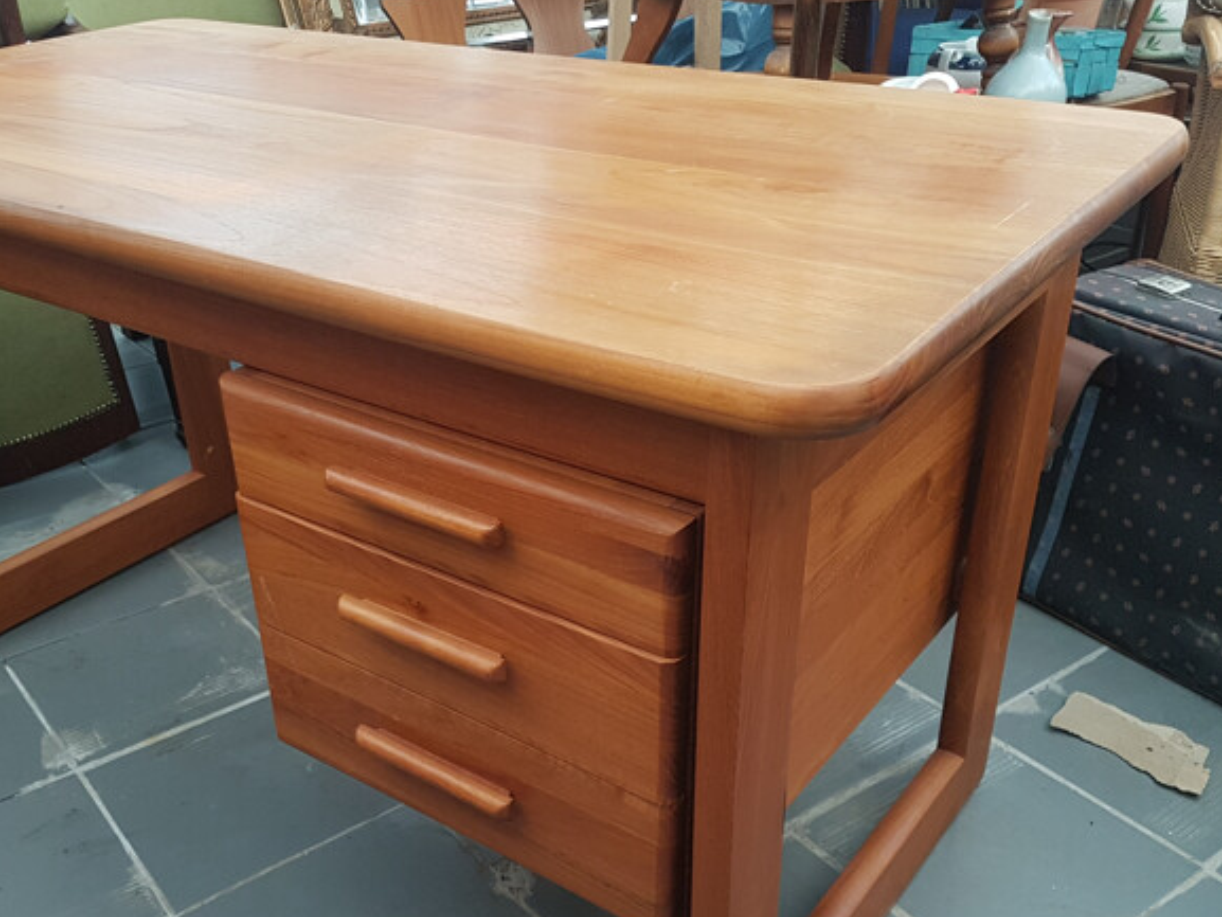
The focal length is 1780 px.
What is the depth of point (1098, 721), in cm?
180.3
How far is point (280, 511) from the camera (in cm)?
134.0
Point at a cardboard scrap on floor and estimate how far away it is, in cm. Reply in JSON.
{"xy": [1138, 742], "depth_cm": 176.9}
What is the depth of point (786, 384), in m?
0.991
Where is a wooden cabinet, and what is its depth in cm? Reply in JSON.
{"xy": [479, 634], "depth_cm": 125.7}
